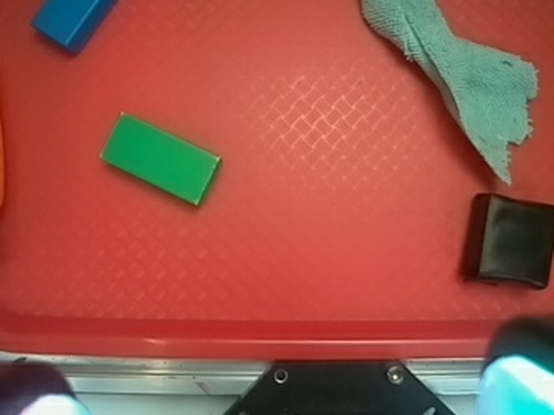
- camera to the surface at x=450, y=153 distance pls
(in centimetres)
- 29.5 centimetres.
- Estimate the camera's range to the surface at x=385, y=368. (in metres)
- 0.269 metres.
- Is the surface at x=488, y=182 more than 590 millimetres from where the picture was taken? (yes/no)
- No.
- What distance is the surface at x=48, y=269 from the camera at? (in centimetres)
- 29.3 centimetres.
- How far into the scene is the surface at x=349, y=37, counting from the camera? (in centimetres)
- 30.0 centimetres.
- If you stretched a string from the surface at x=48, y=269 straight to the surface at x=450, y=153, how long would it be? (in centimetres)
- 23.7 centimetres.
